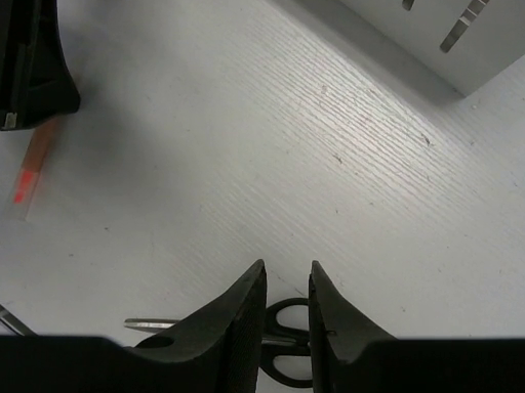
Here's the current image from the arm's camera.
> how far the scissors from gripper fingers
15.2 centimeters.
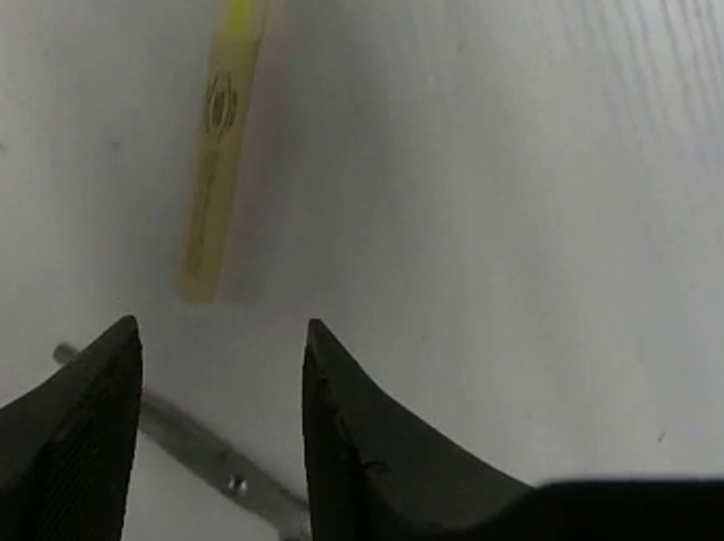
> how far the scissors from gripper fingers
12.3 centimeters.
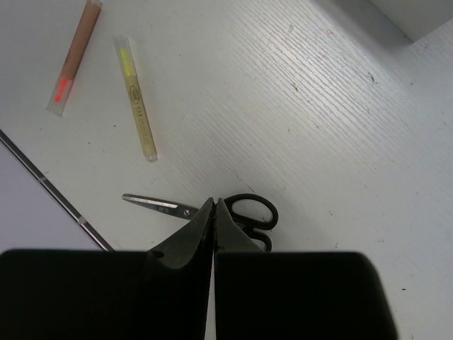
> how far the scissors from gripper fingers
13.4 centimeters.
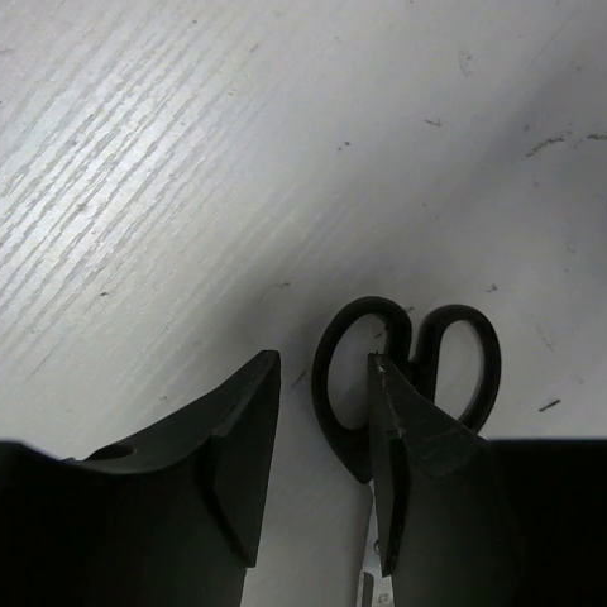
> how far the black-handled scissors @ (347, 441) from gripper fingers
3.1 centimeters.
